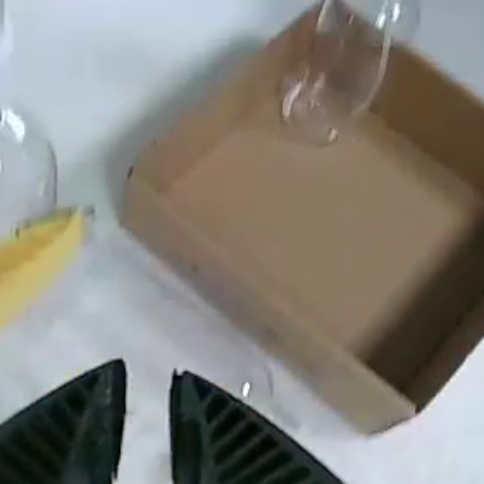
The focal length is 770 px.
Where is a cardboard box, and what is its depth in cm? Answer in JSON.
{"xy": [371, 254], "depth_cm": 39.2}
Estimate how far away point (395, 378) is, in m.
0.373
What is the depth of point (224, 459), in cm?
11.0
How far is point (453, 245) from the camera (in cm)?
40.3
